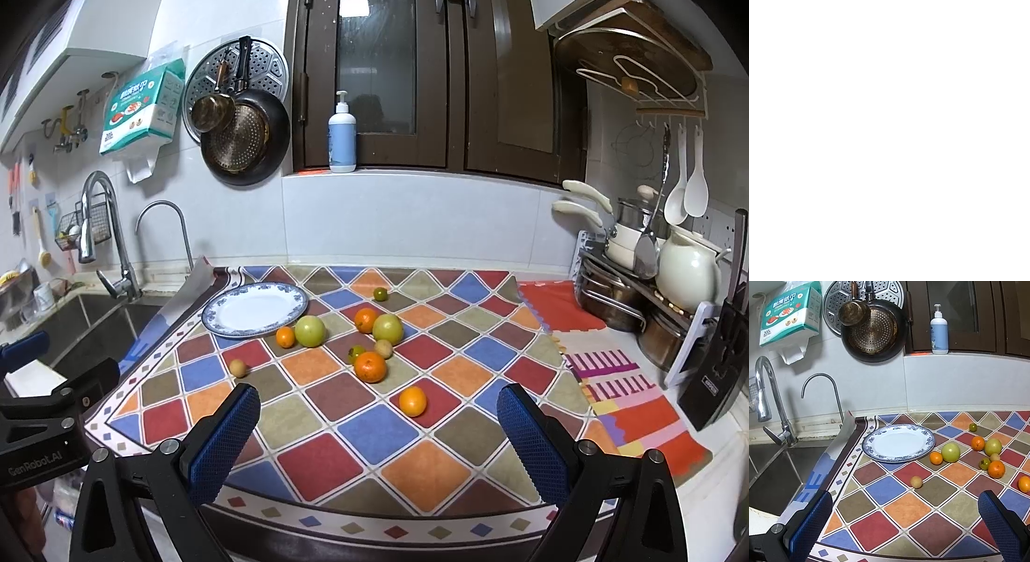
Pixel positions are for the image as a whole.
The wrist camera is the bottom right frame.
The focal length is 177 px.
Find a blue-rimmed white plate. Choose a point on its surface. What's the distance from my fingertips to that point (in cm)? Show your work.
Where the fingertips would meet: at (905, 487), depth ≈ 13.1 cm
Blue-rimmed white plate: at (898, 443), depth ≈ 53.7 cm
Forward = object depth − fingertip depth = 53.7 − 13.1 = 40.6 cm
Right of the fingertips ≈ -2.1 cm
Down from the fingertips ≈ -2.9 cm
Total distance = √(forward² + right² + down²) = √(40.6² + (-2.1)² + (-2.9)²) = 40.8 cm
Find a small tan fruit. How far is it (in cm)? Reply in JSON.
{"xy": [916, 482], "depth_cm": 36.0}
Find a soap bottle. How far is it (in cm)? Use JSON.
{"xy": [939, 332], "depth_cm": 50.6}
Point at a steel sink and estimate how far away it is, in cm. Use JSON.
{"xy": [760, 470], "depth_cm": 48.8}
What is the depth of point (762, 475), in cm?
46.7
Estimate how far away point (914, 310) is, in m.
0.52
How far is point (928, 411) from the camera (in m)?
0.64
